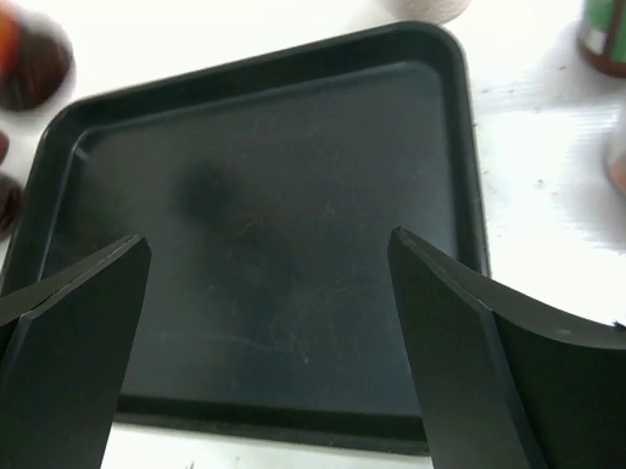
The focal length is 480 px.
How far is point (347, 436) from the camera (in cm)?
22.3
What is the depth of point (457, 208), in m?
0.261
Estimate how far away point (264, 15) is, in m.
0.391
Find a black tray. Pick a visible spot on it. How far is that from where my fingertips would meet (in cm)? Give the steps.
Where the fingertips would meet: at (267, 244), depth ≈ 14.9 cm
Black tray: at (266, 172), depth ≈ 32.5 cm
Ahead = object depth - fingertip depth = 32.5 - 14.9 = 17.6 cm
Right of the fingertips ≈ -0.7 cm
Down from the fingertips ≈ -2.6 cm
Straight-line distance = √(ahead² + right² + down²) = √(17.6² + (-0.7)² + (-2.6)²) = 17.8 cm
